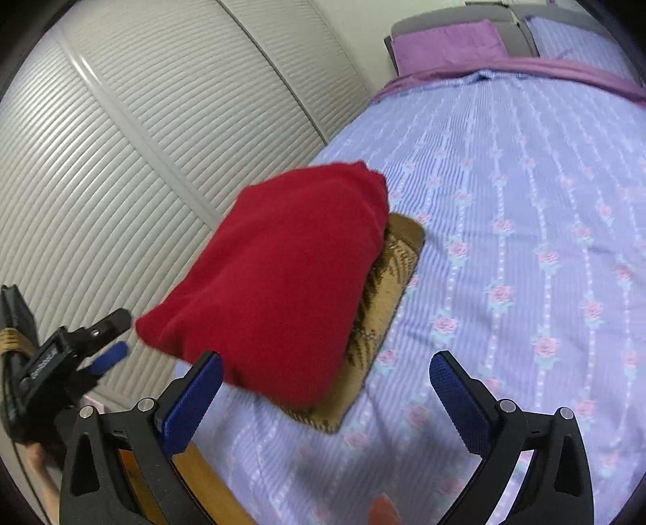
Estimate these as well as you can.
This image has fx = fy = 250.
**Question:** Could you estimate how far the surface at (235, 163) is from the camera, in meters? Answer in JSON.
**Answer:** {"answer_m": 1.087}

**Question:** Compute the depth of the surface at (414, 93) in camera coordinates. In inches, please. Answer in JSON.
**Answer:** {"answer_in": 28.7}

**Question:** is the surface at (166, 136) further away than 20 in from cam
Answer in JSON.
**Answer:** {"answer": true}

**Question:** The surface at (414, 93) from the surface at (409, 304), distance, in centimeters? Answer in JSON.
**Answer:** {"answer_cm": 92.5}

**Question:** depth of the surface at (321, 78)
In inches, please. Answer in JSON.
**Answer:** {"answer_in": 54.2}

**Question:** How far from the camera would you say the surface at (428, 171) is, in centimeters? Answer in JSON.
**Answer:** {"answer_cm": 35.4}

